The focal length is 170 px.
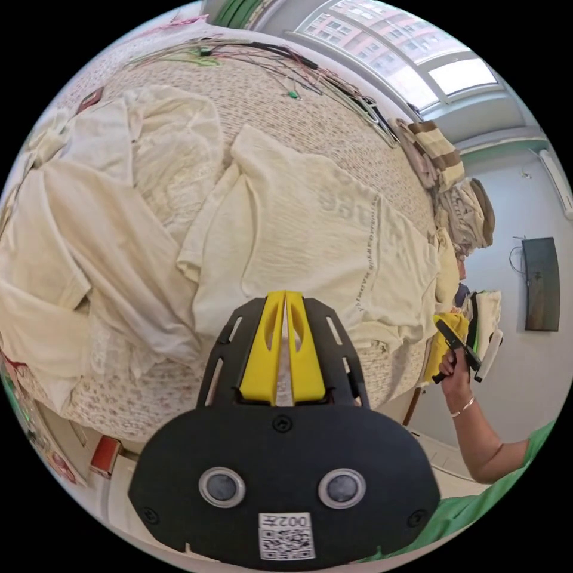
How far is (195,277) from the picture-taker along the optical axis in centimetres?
15.4

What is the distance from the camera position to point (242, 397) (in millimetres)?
62

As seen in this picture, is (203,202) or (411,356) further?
(411,356)

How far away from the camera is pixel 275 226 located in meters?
0.20

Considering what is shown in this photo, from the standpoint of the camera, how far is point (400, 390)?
46.3 centimetres

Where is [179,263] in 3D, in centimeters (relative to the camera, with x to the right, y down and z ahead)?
(-10.6, -2.7, 14.1)

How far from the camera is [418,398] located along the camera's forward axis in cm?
189.6

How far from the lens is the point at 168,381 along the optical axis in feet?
0.51

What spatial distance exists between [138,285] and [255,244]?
131mm

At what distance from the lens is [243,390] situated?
6.1 cm

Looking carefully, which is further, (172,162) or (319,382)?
(172,162)

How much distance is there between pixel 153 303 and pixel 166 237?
6.4 cm

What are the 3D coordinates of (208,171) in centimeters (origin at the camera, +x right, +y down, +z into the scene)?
(-10.3, -15.2, 16.5)

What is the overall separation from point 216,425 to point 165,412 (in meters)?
0.21

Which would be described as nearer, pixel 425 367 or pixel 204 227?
pixel 204 227

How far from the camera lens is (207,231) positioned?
0.518ft

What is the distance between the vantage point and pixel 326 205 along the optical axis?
0.26 m

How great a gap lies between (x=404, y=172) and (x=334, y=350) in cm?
83.7

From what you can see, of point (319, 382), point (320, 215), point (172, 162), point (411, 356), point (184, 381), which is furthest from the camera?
point (411, 356)

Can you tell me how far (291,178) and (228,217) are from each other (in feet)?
0.39

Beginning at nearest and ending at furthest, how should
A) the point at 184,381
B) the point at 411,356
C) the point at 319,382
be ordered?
the point at 319,382 < the point at 184,381 < the point at 411,356

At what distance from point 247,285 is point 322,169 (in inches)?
9.73

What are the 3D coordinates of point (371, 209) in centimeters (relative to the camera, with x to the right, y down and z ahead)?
(18.5, -18.5, 32.6)
